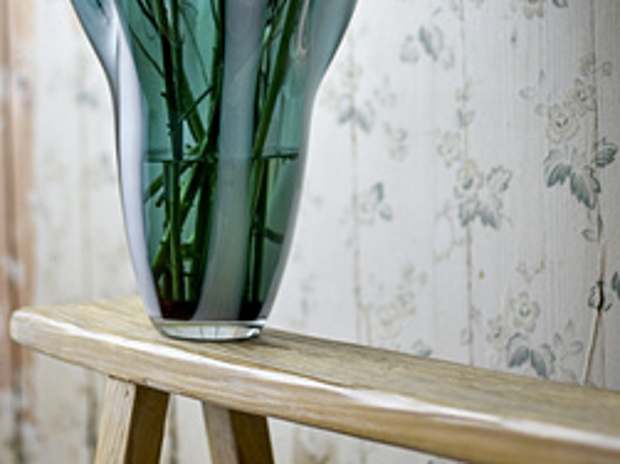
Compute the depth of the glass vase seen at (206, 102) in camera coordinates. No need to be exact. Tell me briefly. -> 1.4 meters or so.
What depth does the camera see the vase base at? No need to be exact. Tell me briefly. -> Around 1.4 meters.
